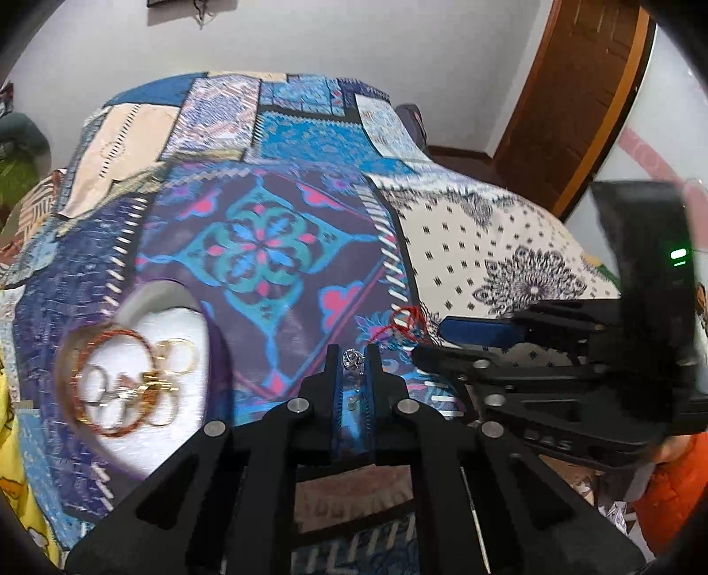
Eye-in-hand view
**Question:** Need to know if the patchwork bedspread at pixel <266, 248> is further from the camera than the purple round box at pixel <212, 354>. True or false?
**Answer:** true

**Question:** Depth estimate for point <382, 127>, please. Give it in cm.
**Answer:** around 54.1 cm

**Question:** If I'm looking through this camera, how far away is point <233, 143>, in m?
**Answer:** around 0.387 m

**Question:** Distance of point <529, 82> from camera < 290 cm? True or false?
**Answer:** true

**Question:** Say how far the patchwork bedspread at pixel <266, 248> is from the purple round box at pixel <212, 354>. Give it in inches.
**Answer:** around 3.4 in

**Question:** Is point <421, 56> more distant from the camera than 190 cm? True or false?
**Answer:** false

